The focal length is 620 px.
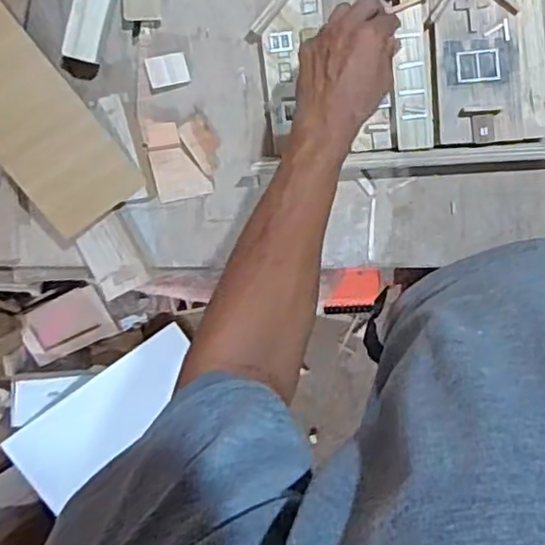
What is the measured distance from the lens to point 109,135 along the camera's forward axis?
0.690 meters

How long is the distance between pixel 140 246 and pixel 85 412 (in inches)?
40.52

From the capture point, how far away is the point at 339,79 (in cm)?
50.5

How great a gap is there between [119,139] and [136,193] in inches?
2.42

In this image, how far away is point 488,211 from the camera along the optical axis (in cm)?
64.6

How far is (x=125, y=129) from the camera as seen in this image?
69.1 centimetres

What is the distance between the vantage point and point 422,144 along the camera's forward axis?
60.7 centimetres

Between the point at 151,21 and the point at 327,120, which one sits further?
the point at 151,21

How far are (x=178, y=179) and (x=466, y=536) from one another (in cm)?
54.1

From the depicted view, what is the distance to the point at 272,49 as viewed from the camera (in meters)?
0.630

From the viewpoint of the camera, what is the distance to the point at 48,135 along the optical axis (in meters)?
0.682

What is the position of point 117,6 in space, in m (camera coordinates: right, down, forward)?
(-0.162, -0.287, 0.664)

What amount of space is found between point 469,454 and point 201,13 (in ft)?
1.796

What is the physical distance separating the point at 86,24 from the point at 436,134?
0.377 meters

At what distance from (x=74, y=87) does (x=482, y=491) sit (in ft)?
1.946

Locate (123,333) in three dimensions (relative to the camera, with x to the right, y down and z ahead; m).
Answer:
(-0.344, 0.129, 1.653)

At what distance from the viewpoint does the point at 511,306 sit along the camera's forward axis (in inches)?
15.48

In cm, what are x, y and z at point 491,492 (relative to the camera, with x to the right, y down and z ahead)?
(8.8, 8.5, 25.0)

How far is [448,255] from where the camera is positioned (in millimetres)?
664

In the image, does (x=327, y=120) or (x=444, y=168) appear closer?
(x=327, y=120)
